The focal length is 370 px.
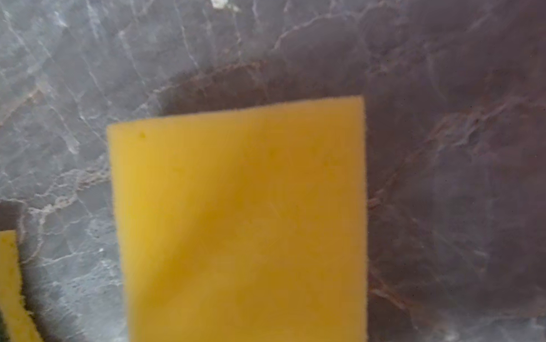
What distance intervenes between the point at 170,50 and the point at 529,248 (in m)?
0.129

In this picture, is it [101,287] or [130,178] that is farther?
[101,287]

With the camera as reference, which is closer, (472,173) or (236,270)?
(236,270)

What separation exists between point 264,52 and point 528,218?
0.309ft

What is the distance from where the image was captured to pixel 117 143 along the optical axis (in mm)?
104

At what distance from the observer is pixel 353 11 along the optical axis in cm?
12.7

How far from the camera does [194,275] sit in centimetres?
10.0

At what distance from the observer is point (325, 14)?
12.8cm

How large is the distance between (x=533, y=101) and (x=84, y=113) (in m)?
0.146

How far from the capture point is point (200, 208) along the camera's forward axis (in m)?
0.101

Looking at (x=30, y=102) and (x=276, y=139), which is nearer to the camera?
(x=276, y=139)

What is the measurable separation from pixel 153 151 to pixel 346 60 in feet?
0.218

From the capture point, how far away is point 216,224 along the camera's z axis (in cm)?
10.0

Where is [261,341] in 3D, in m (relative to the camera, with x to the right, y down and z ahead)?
(-0.003, 0.044, 0.098)

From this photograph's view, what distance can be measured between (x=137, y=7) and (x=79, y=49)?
2.6cm

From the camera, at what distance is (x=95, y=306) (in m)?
0.137

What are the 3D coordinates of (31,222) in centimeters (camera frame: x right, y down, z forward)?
(-9.8, 1.9, 14.0)

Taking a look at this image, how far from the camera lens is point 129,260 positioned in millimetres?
103

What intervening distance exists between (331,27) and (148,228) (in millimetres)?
82

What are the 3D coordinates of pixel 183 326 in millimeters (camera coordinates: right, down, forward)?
(-26, 41, 100)

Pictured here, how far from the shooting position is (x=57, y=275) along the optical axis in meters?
0.139
